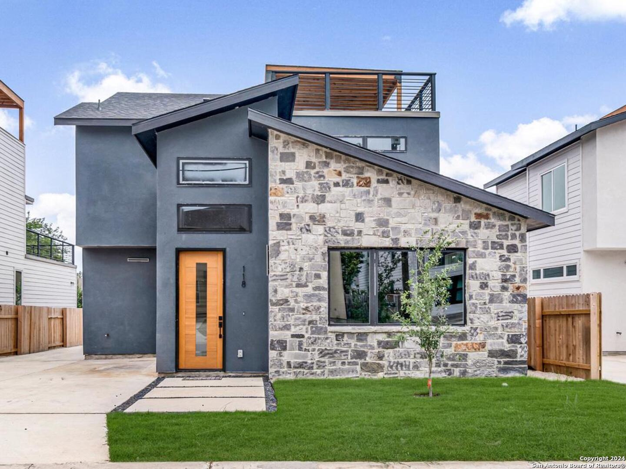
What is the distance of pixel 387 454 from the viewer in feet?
17.7

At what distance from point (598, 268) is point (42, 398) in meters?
13.1

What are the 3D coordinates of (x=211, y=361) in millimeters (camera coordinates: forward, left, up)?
(10664, 1857, -2328)

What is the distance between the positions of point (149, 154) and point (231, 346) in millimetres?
4250

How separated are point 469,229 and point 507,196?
11069 millimetres

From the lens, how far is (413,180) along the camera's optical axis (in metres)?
10.2

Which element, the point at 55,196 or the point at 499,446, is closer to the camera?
the point at 499,446

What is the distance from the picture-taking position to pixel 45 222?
47125 millimetres

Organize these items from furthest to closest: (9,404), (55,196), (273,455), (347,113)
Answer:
(55,196) > (347,113) > (9,404) > (273,455)

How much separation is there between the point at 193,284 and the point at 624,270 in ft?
36.5

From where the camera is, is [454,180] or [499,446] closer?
[499,446]

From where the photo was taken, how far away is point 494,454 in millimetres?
5434

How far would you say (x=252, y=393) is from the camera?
850 cm

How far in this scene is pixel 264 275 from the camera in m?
10.8

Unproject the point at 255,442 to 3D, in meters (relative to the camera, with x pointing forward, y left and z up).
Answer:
(5.71, 0.56, -2.04)

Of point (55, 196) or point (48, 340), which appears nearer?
point (48, 340)

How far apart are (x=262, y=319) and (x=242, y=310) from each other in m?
0.41

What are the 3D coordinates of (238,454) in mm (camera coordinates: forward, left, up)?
(5348, 687, -2032)

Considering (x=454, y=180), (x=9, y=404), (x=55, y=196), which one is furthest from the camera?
(x=55, y=196)

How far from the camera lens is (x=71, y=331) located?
67.6ft

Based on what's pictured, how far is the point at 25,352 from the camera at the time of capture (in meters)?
16.6

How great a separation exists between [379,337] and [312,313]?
1.22 m

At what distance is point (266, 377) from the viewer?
33.9ft
